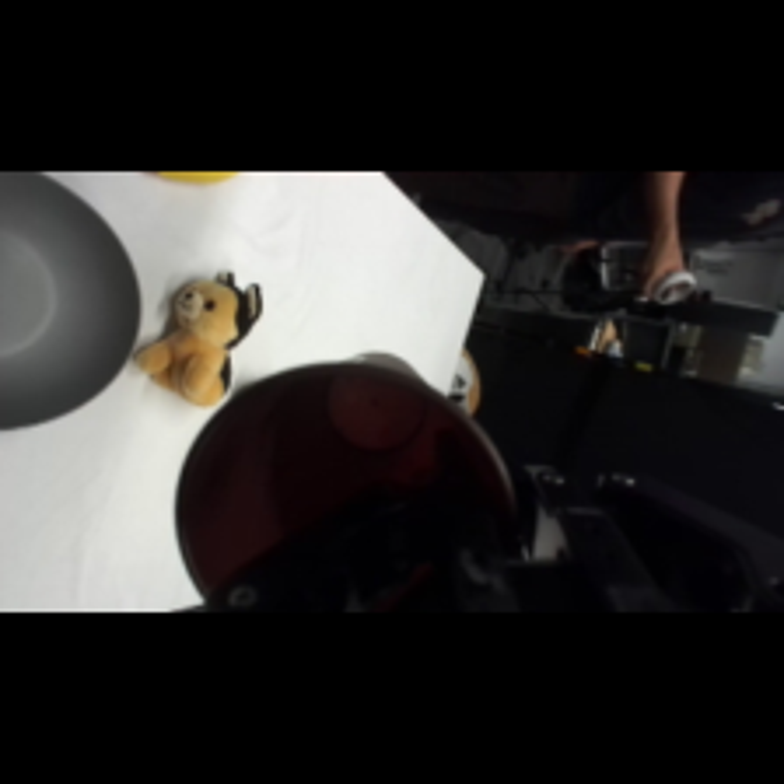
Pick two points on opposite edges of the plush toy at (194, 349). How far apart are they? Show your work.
Actual size ≈ 11.5 cm
Edge pixels: (173, 388), (233, 281)
Apparent size = √((233 − 173)² + (388 − 281)²) = 123 px
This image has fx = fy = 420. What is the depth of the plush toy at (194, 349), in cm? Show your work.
Distance = focal length × actual size / apparent size = 420 × 11.5 / 123 = 39.3 cm
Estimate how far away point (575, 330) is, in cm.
294.5
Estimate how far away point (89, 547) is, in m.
0.40
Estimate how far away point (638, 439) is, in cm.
201.0
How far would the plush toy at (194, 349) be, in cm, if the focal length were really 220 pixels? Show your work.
Distance = focal length × actual size / apparent size = 220 × 11.5 / 123 = 20.6 cm
